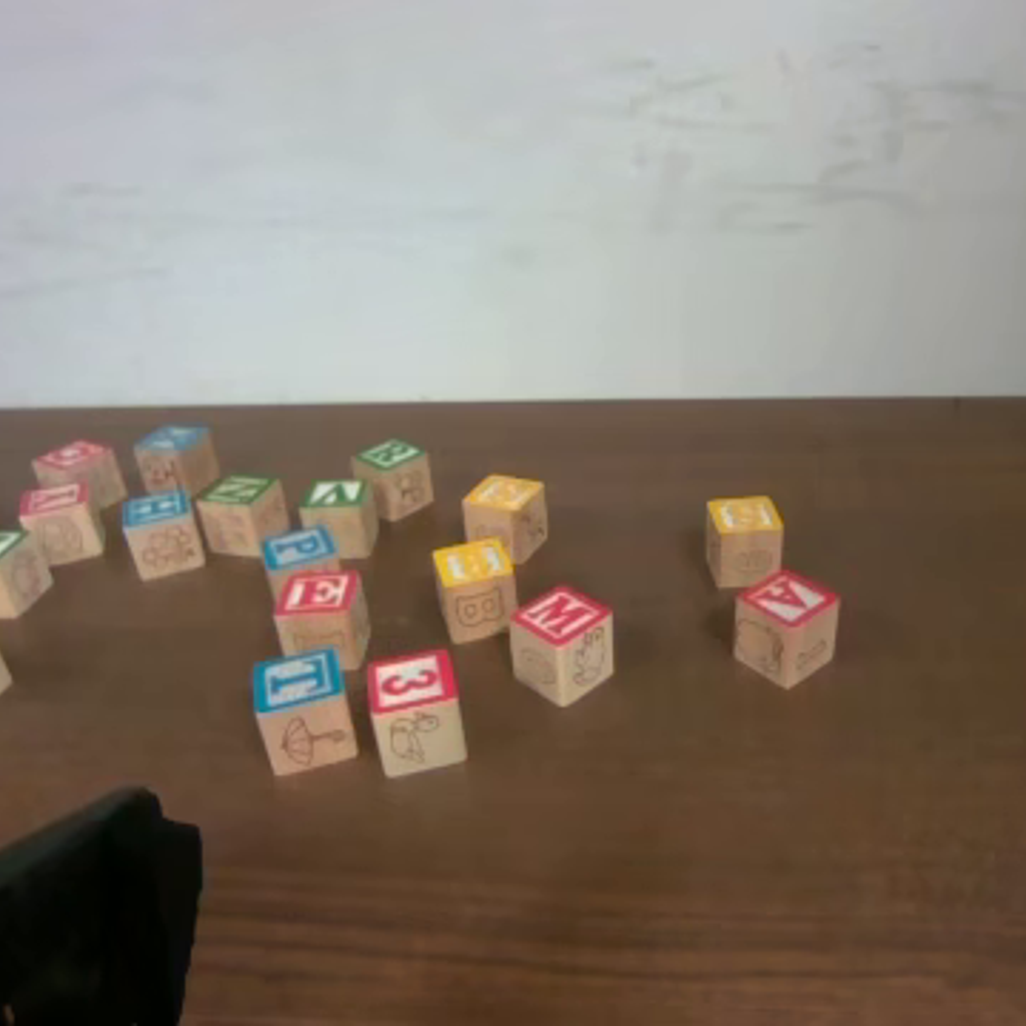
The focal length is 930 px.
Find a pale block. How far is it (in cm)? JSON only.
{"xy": [562, 645], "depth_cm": 35.1}
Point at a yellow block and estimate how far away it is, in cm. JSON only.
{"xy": [474, 560], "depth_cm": 40.2}
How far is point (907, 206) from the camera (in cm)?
56.1
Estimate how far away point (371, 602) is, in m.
0.430
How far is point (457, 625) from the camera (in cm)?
39.8
